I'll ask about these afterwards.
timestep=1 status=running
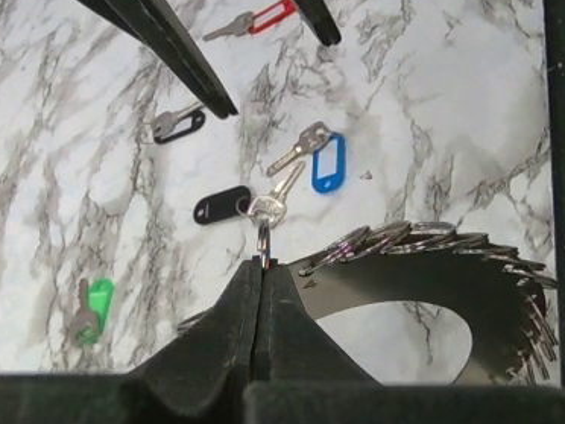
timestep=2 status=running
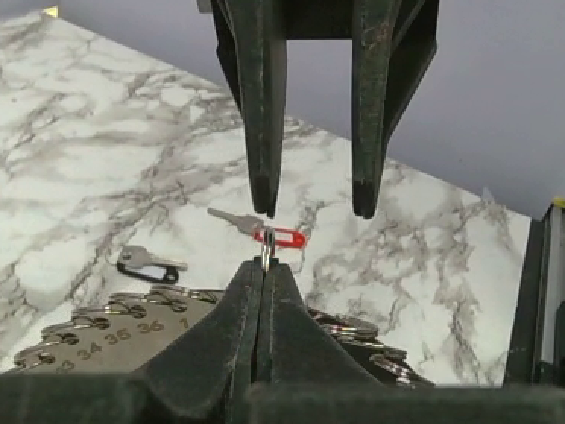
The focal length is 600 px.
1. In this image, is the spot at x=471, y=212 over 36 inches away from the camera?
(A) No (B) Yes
A
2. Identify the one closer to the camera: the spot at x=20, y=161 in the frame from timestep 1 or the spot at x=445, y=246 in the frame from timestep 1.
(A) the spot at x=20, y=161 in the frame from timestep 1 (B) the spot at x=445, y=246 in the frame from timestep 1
B
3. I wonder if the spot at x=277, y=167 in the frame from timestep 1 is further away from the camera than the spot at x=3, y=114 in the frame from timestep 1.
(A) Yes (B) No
B
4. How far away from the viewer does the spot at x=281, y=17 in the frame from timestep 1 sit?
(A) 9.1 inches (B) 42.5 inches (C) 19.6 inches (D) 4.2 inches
C
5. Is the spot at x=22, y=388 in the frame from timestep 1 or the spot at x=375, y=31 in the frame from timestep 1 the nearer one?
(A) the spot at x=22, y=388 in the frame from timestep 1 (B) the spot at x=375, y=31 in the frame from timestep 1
A
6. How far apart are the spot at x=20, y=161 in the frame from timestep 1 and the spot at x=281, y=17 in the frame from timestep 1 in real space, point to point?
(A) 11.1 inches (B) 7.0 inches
A
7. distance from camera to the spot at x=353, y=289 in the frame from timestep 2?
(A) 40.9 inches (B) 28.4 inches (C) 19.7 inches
C
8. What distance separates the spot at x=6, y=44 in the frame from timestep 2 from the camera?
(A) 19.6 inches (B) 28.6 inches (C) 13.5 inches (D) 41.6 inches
B
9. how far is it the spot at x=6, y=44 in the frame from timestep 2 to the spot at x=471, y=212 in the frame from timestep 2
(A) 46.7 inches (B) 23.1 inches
B
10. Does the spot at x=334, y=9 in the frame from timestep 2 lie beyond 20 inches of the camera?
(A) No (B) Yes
A
